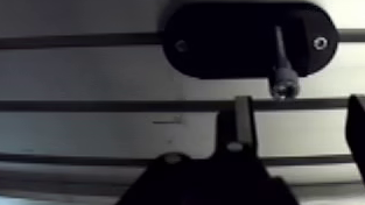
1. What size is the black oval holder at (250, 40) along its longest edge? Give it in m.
0.11
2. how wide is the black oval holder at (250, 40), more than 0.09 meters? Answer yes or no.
No.
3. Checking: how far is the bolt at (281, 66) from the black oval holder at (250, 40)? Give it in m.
0.03
